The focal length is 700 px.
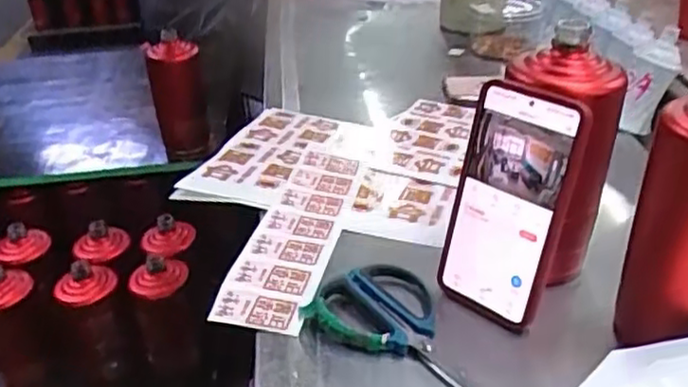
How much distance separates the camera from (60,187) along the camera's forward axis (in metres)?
1.169

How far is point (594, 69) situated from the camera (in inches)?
20.05

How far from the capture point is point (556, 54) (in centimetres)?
51.4

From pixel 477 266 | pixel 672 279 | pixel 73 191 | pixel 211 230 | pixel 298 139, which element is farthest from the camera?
pixel 73 191

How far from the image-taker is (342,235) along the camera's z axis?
625 millimetres

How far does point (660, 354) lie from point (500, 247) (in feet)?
0.410

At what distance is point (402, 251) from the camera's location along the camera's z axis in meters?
0.603

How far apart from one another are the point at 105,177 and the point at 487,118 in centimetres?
82.3

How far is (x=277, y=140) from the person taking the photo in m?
0.772

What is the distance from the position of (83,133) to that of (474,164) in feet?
3.122

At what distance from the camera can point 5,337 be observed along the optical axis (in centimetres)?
107.3

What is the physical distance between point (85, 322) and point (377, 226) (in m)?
0.568

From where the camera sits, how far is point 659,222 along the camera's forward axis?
0.469 m

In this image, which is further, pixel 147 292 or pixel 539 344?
pixel 147 292

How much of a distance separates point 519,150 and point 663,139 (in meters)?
0.094

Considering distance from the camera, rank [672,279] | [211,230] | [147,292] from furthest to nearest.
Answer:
[211,230] → [147,292] → [672,279]

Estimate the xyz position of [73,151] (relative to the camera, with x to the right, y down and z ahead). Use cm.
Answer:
(-49.8, -7.8, 129.1)

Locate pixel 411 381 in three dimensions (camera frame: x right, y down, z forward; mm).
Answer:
(46, 127, 475)

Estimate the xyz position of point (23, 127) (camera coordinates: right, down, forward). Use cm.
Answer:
(-61.2, -12.6, 133.7)

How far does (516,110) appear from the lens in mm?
493

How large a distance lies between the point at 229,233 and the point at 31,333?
1.103 ft

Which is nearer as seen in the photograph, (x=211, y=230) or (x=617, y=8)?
(x=617, y=8)

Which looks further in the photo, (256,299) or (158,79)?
(158,79)
